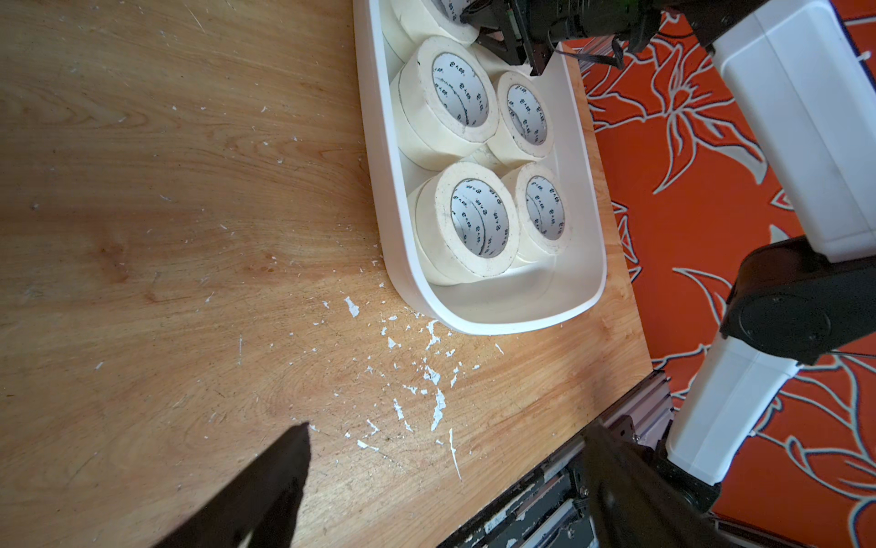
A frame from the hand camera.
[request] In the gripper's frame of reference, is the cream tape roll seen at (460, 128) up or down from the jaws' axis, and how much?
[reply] up by 64 millimeters
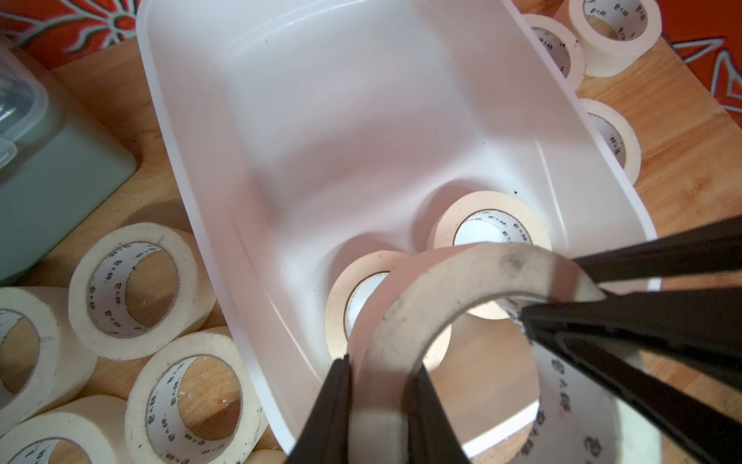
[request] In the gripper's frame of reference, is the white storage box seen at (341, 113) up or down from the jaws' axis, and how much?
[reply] up by 59 millimeters
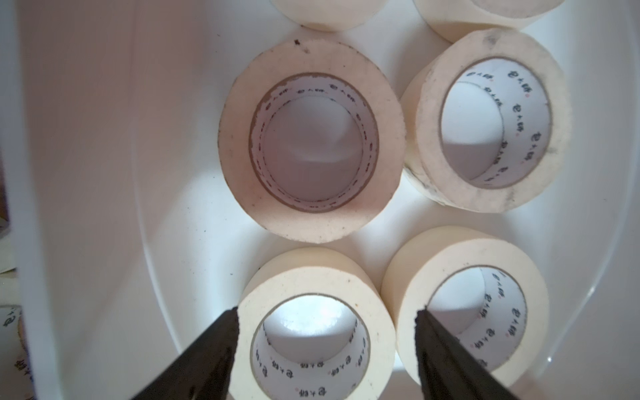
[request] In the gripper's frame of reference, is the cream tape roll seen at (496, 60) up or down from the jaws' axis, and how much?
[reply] up by 93 millimeters
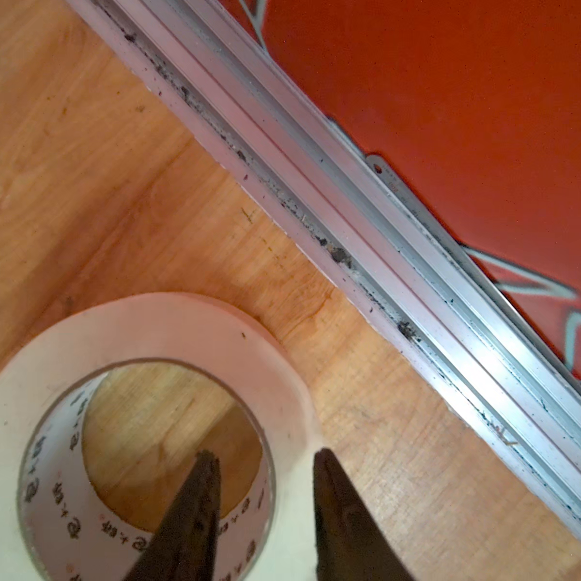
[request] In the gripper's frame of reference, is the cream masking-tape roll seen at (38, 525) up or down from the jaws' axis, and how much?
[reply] down by 22 millimeters
